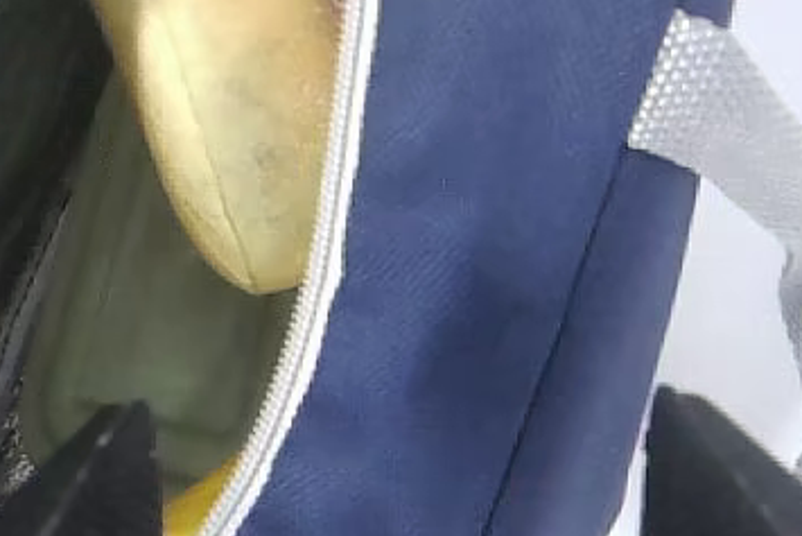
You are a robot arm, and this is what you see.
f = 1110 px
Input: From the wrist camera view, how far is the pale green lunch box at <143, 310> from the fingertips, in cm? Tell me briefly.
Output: Something like 18.8 centimetres.
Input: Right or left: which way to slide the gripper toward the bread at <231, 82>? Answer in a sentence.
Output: I'm going with left.
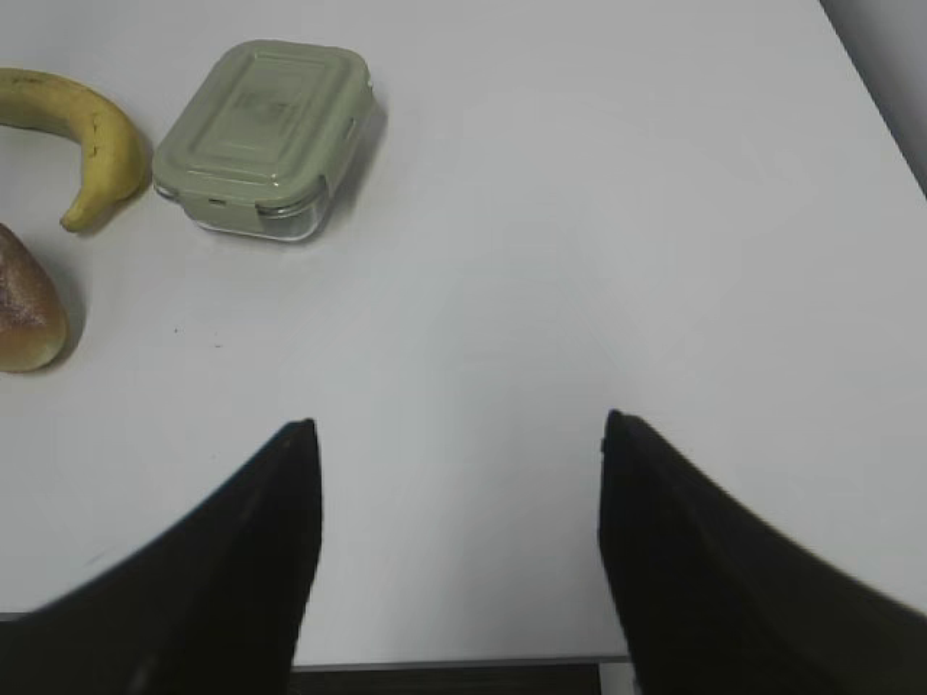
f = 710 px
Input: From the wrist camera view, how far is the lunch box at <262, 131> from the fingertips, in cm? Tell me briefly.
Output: Something like 33.4 centimetres.
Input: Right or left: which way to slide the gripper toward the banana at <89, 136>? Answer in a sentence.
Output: I'm going with left.
